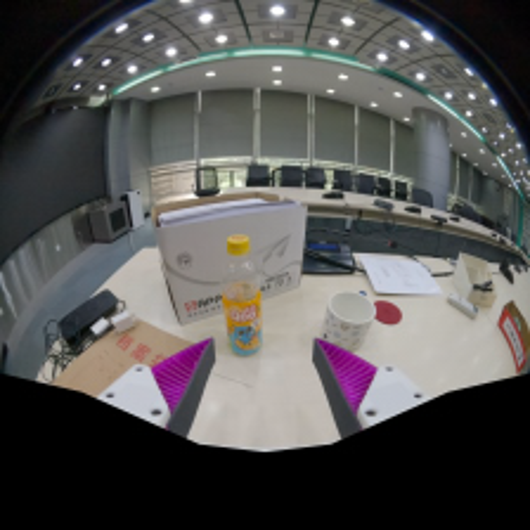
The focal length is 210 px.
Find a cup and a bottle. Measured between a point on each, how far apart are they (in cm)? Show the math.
Cup: pixel (346, 327), depth ≈ 32.0 cm
Bottle: pixel (242, 294), depth ≈ 28.5 cm
Offset across the image ≈ 18.1 cm
Depth offset = 32.0 − 28.5 = 3.5 cm
Straight-line distance = √(offset across the image² + depth offset²) = √(18.1² + 3.5²) = 18.4 cm
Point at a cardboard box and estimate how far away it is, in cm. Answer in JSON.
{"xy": [195, 254], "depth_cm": 35.6}
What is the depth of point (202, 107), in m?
3.715
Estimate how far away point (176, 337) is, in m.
0.377
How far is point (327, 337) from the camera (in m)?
0.360
